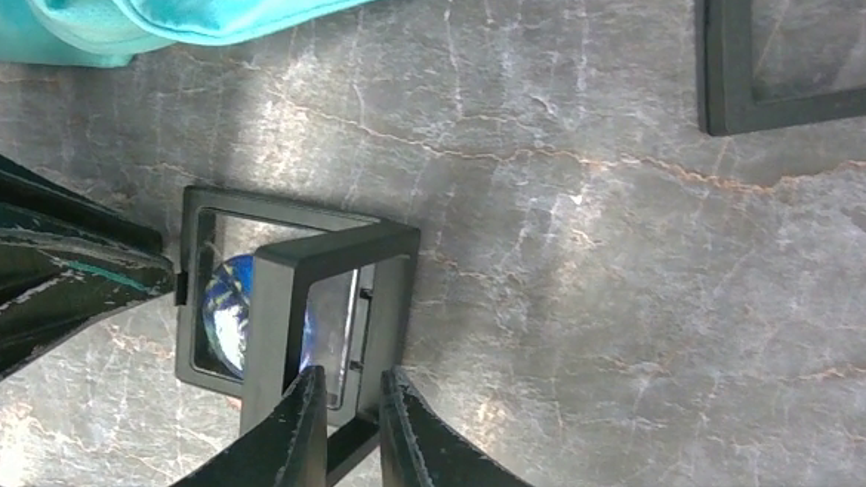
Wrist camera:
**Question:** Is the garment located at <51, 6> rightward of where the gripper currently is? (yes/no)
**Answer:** no

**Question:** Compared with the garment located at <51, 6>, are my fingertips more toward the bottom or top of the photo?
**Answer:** bottom

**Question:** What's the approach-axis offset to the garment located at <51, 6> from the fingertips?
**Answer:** 79 mm

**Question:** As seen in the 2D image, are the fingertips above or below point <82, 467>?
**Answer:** above

